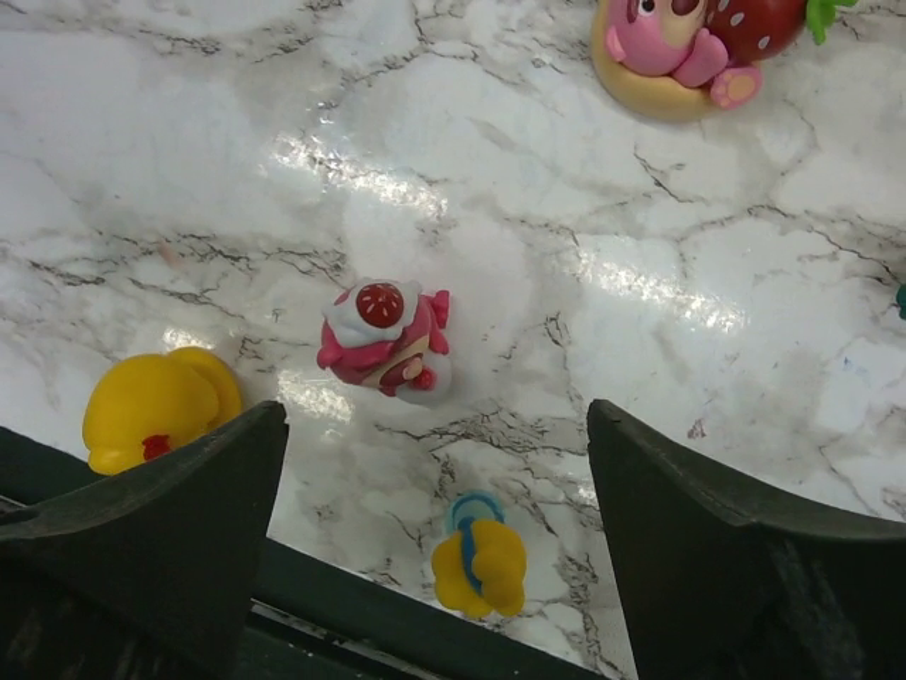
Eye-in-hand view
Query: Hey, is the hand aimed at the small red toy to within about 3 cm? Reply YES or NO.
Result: YES.
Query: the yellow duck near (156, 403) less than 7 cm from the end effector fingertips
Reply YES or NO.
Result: NO.
